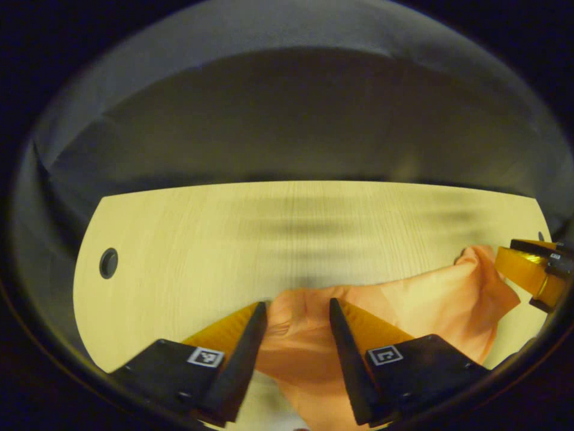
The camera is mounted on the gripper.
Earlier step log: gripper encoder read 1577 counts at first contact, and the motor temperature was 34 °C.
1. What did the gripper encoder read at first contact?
The gripper encoder read 1577 counts at first contact.
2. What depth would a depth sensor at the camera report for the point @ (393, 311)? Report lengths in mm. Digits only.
172
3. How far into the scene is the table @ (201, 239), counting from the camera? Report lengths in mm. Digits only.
245
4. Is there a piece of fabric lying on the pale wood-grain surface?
Yes, there is.
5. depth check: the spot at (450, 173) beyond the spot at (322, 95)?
yes
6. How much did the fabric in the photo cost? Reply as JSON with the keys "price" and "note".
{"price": null, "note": "The price can't be told from the photo."}
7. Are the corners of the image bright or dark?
The corners of the image are dark.
